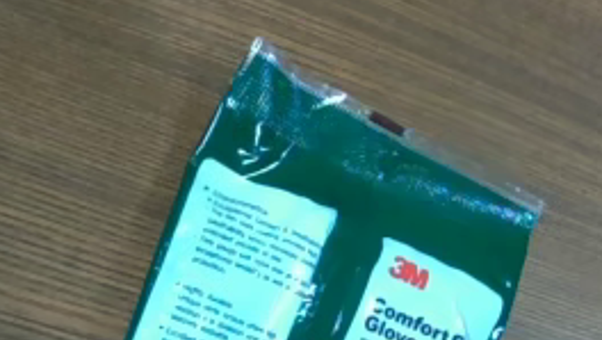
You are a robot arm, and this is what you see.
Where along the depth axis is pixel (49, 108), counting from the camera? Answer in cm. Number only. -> 24.4
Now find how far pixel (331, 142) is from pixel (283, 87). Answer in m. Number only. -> 0.026
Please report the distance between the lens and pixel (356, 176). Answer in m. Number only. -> 0.273
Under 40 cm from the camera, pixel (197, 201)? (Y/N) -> Y.
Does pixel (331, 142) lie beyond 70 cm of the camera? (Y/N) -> N.
